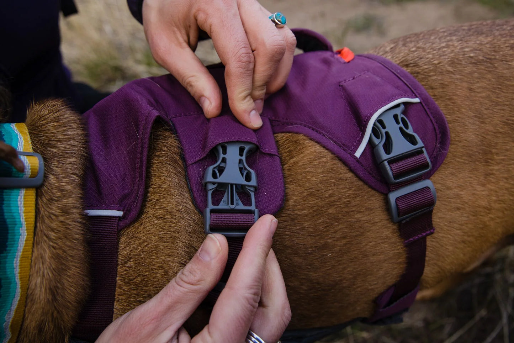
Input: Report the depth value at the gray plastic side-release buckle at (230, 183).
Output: roughly 29.3 centimeters
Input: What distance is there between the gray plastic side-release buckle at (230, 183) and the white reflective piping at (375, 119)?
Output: roughly 10.2 centimeters
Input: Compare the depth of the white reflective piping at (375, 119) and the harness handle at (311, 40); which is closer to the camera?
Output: the white reflective piping
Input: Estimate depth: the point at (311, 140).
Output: roughly 32.3 centimeters
